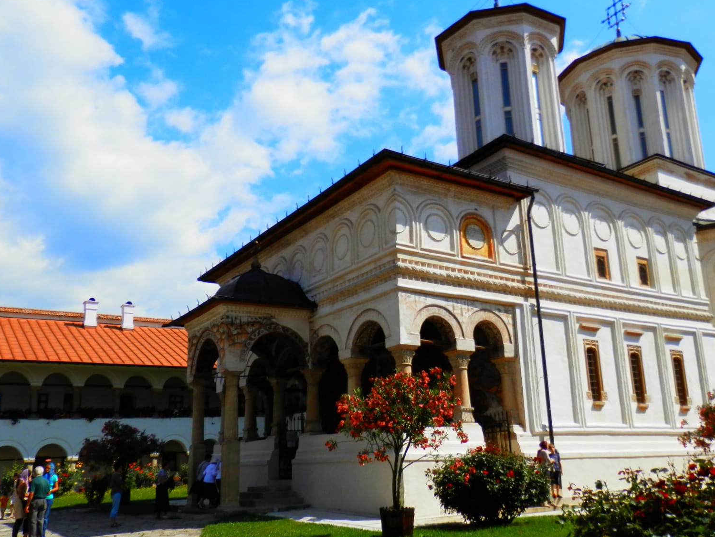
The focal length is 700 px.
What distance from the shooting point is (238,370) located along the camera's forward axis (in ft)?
51.2

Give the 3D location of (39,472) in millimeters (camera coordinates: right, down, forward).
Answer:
(-5416, 3479, 11813)

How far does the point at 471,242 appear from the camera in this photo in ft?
52.9

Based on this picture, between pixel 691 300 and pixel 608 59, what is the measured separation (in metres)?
8.85

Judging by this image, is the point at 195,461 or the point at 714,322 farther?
the point at 714,322

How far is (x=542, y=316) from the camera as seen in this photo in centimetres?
1665

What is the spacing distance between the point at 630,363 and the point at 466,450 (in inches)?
263

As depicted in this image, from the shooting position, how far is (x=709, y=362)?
19967 millimetres

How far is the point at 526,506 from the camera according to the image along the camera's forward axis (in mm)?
11552

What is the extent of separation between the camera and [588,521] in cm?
468

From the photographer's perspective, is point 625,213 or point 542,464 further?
point 625,213

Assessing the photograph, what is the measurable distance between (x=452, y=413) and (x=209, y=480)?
7.36 m

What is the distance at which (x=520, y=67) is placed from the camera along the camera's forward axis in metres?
19.9

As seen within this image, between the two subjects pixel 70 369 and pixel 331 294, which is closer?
pixel 331 294

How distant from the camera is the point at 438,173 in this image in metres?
15.4

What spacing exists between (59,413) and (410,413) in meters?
20.9

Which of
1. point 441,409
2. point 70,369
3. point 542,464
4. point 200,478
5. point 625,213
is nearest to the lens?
point 441,409

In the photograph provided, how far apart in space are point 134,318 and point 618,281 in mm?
24951

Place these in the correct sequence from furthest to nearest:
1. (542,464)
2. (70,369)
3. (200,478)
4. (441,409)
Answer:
(70,369) > (200,478) > (542,464) > (441,409)

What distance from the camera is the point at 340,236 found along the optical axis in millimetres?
17100

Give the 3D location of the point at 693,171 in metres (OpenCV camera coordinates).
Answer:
(11.06, -3.20, 23.08)

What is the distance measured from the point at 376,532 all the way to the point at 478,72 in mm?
13646

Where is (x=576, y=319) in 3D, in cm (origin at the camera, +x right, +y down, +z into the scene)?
(543, 126, 1728)
